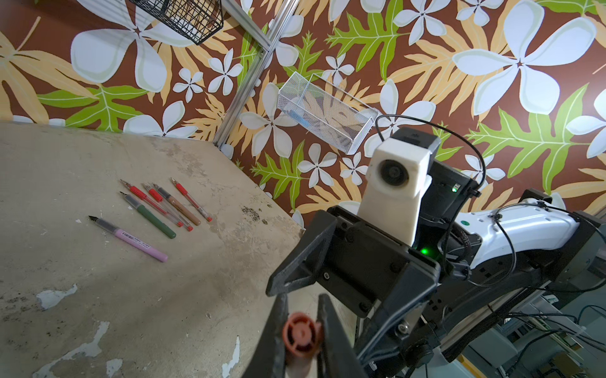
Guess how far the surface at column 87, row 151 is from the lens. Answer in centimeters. 41.0
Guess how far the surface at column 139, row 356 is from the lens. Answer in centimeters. 23.5
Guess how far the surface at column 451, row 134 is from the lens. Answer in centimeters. 59.6
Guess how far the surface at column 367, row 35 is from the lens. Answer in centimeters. 64.8
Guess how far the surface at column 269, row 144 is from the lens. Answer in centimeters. 80.9
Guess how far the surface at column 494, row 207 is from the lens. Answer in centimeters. 58.0
